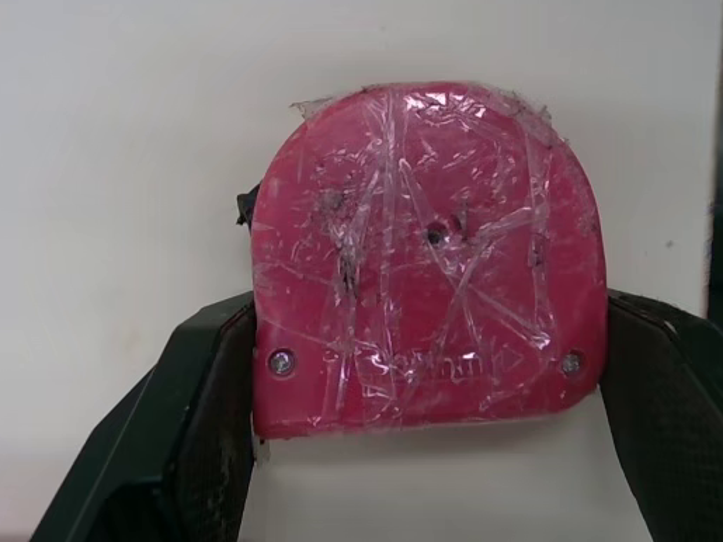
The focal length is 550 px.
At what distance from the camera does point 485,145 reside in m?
0.088

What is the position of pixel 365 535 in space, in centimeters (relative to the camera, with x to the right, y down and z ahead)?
(0.1, 4.5, 9.5)

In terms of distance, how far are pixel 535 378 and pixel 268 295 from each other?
4.3 centimetres

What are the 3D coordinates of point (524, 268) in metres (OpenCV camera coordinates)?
(0.025, 0.000, 0.085)

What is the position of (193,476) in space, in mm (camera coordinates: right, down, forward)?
(-19, 24, 65)

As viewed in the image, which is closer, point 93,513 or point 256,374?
point 93,513

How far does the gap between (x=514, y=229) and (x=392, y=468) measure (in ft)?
0.151

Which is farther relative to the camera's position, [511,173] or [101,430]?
[511,173]

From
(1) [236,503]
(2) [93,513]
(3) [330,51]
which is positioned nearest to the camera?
(2) [93,513]

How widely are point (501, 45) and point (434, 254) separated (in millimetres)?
52

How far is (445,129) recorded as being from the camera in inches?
3.47

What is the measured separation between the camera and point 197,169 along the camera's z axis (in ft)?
0.343

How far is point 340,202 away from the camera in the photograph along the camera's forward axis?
0.288 feet

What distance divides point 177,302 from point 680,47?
115mm

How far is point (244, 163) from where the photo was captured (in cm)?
10.4

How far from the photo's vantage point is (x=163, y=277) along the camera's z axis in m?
0.102

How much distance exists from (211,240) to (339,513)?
5.3cm

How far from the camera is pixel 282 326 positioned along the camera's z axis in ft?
0.281

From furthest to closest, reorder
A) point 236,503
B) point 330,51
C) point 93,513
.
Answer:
point 330,51 > point 236,503 > point 93,513

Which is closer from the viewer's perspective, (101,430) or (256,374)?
(101,430)

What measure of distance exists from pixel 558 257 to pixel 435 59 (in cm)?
4.9

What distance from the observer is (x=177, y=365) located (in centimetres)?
7.3

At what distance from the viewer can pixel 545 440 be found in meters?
0.096
